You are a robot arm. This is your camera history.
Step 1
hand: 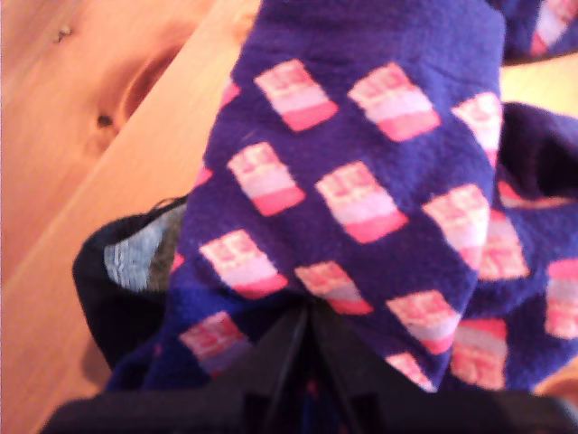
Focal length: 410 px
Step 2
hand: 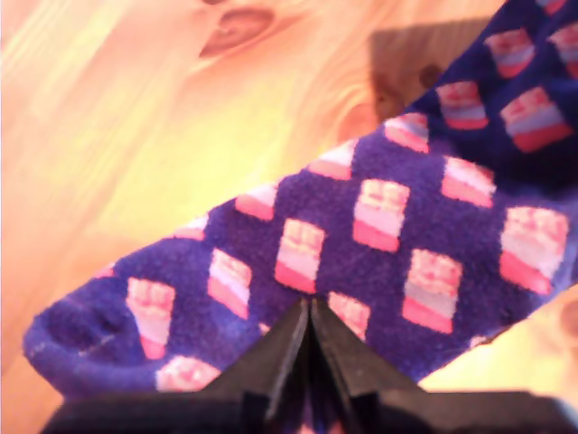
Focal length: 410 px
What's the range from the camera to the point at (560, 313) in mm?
around 134mm
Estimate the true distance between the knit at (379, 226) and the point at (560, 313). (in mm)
around 66mm
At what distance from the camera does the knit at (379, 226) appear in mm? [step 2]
around 129mm
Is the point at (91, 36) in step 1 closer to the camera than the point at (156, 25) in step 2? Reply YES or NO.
YES
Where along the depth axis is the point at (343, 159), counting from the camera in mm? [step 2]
around 140mm
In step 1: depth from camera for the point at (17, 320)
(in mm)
around 158mm
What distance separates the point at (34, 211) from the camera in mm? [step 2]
around 160mm
